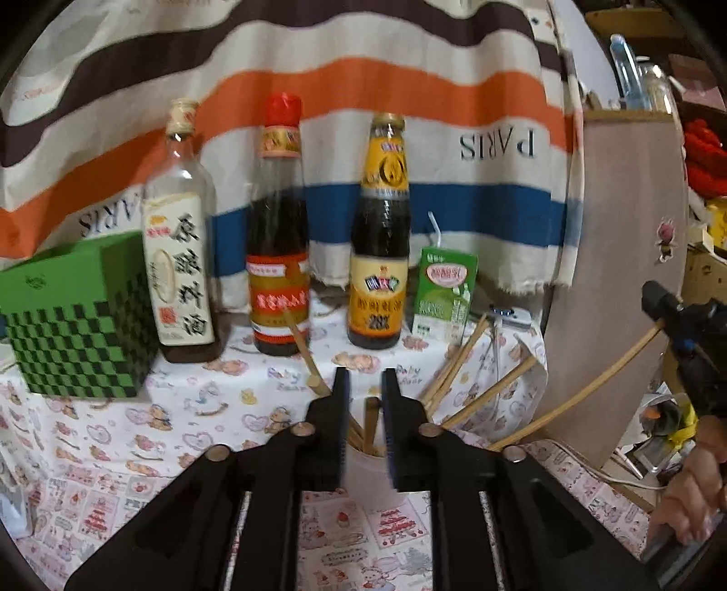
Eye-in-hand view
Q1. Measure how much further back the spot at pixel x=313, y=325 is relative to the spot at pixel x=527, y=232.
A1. My estimate is 0.095 meters.

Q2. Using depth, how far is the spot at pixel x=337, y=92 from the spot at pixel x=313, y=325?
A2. Straight line: 0.273 meters.

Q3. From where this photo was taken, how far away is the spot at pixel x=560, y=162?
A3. Around 0.273 meters.

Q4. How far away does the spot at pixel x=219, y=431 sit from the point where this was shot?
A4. Estimated at 0.244 meters.

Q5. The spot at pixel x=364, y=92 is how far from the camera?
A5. 0.224 meters from the camera.

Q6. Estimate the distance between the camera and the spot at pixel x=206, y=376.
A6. Its depth is about 0.227 meters.

